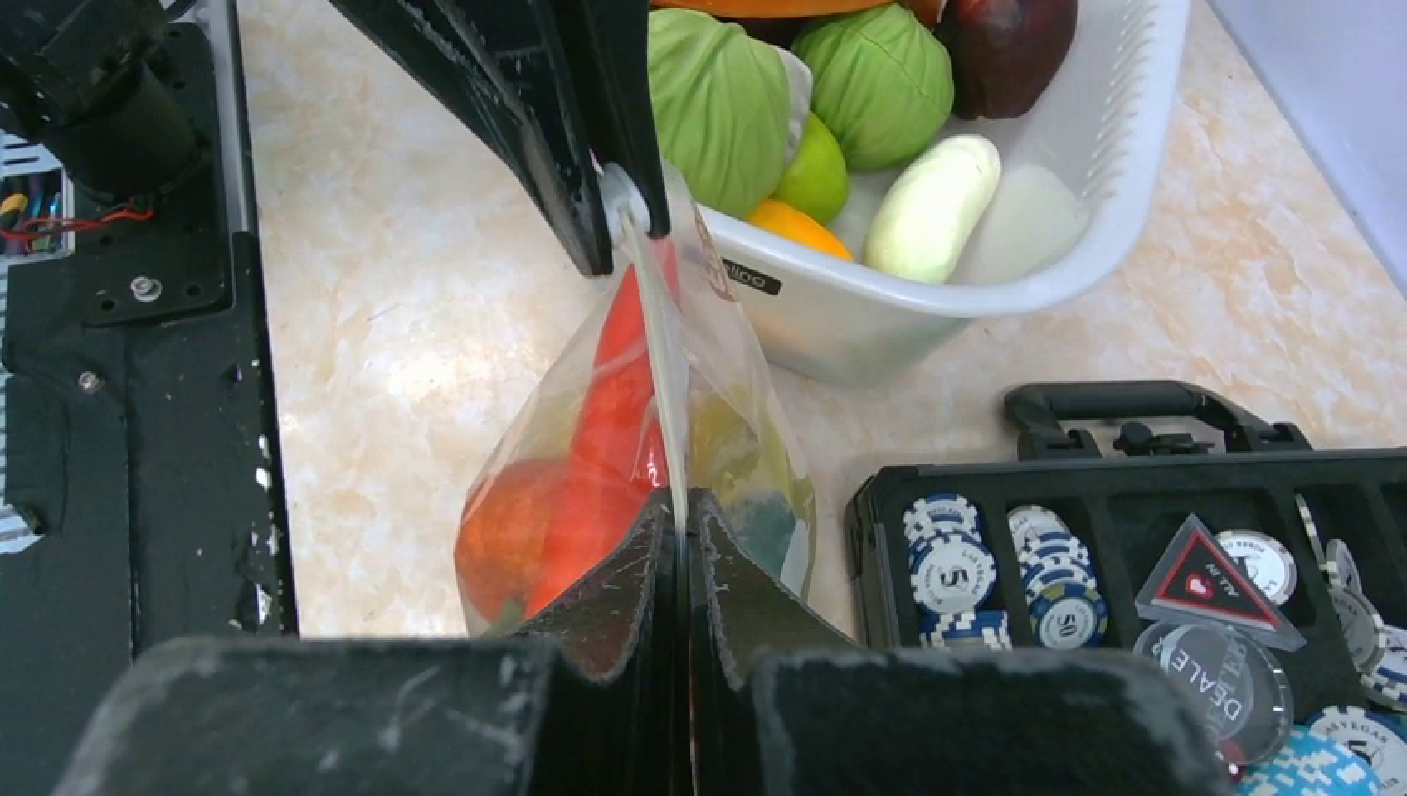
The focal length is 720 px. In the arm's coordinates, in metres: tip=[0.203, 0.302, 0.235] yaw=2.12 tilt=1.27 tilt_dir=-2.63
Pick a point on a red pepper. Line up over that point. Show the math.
Red pepper: pixel (618, 471)
Where the gripper would land: (630, 617)
Error right in the picture ≈ -0.014 m
Error up in the picture ≈ 0.013 m
Picture right, in the arm's axes = (cos(yaw), sin(yaw)) = (cos(2.12), sin(2.12)) = (-0.522, 0.853)
Picture up, in the arm's axes = (-sin(yaw), cos(yaw)) = (-0.853, -0.522)
Move = error right · picture right + error up · picture up = -0.014 · (-0.522, 0.853) + 0.013 · (-0.853, -0.522) = (-0.004, -0.019) m
Goal = tip + move = (0.203, 0.302) + (-0.004, -0.019) = (0.199, 0.283) m
Length of the move = √((-0.004)² + (-0.019)²) = 0.019 m
Lined up already (within 0.02 m)? 0.019 < 0.02, so yes
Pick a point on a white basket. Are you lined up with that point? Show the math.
White basket: pixel (851, 322)
Where the gripper would land: (630, 617)
Error right in the picture ≈ 0.085 m
Error up in the picture ≈ 0.114 m
Picture right, in the arm's axes = (cos(yaw), sin(yaw)) = (cos(2.12), sin(2.12)) = (-0.522, 0.853)
Picture up, in the arm's axes = (-sin(yaw), cos(yaw)) = (-0.853, -0.522)
Move = error right · picture right + error up · picture up = 0.085 · (-0.522, 0.853) + 0.114 · (-0.853, -0.522) = (-0.142, 0.013) m
Goal = tip + move = (0.203, 0.302) + (-0.142, 0.013) = (0.061, 0.315) m
Length of the move = √((-0.142)² + 0.013²) = 0.143 m
Lined up (within 0.02 m)? 0.143 ≥ 0.02, so no
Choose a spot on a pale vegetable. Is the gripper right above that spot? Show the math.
Pale vegetable: pixel (934, 203)
Where the gripper would land: (630, 617)
Error right in the picture ≈ 0.152 m
Error up in the picture ≈ 0.213 m
Picture right, in the arm's axes = (cos(yaw), sin(yaw)) = (cos(2.12), sin(2.12)) = (-0.522, 0.853)
Picture up, in the arm's axes = (-sin(yaw), cos(yaw)) = (-0.853, -0.522)
Move = error right · picture right + error up · picture up = 0.152 · (-0.522, 0.853) + 0.213 · (-0.853, -0.522) = (-0.261, 0.018) m
Goal = tip + move = (0.203, 0.302) + (-0.261, 0.018) = (-0.058, 0.320) m
Length of the move = √((-0.261)² + 0.018²) = 0.262 m
Lined up (within 0.02 m)? 0.262 ≥ 0.02, so no
